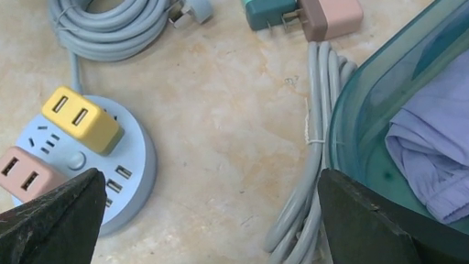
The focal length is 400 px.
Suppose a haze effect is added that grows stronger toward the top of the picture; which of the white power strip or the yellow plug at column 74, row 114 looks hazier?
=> the yellow plug
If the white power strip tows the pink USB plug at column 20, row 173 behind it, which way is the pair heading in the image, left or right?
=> right
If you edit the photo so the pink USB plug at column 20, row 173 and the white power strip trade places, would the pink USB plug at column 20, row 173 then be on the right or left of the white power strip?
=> right
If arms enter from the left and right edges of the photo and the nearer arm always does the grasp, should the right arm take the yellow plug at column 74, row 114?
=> no
